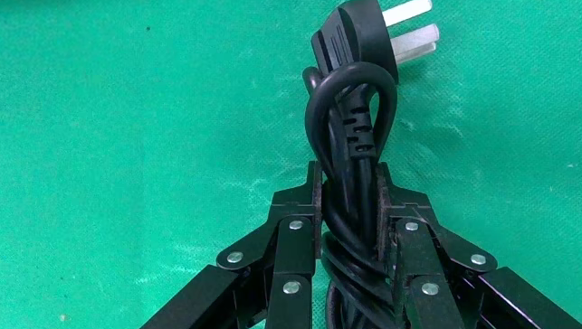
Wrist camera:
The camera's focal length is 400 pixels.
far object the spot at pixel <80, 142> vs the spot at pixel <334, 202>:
The spot at pixel <80, 142>.
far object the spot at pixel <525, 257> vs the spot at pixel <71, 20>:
The spot at pixel <71, 20>.
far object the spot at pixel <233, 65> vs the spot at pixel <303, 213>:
The spot at pixel <233, 65>.
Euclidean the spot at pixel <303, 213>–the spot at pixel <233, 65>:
91 millimeters.
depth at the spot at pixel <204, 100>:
195 millimeters.
